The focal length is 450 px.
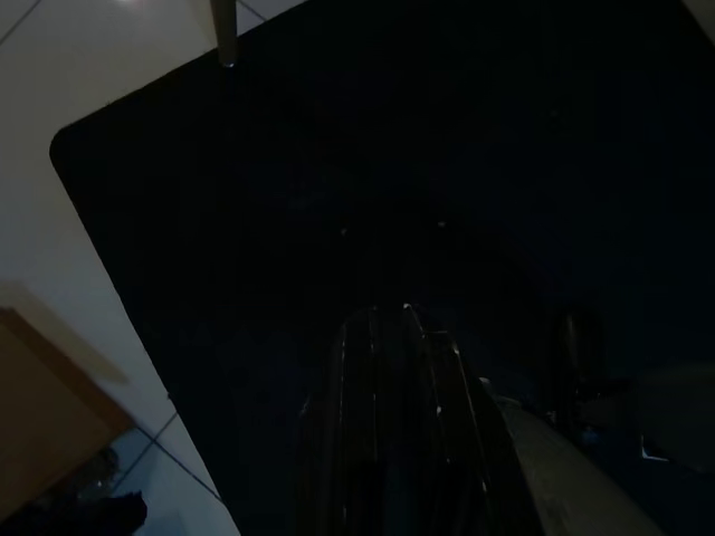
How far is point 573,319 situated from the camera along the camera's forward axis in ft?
2.04

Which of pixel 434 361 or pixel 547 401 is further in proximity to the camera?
pixel 547 401

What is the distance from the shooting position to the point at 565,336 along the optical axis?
2.002ft

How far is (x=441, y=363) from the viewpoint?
0.254 feet

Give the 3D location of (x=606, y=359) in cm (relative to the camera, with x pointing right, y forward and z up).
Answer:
(35.3, 62.6, -13.1)

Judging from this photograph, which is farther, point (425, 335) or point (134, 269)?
point (134, 269)

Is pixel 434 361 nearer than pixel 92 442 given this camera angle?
Yes

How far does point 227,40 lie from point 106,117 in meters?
0.22

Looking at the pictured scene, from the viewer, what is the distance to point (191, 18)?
68.5 cm

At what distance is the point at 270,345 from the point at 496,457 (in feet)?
1.94

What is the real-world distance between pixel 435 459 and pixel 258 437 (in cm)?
61.6

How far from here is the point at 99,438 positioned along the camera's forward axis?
551mm

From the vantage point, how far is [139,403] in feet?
2.07

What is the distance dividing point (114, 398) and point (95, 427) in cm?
6.8

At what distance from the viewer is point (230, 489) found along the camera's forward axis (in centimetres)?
62.2

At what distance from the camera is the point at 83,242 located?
0.65 m

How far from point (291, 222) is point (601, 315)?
18.55 inches

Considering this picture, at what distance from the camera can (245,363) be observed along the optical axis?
630mm

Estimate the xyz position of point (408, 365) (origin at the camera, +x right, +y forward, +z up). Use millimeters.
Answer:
(10, 84, -19)

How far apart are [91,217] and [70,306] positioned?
0.13m

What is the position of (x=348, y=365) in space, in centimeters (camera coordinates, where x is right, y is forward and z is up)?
(-0.2, 7.9, -1.8)
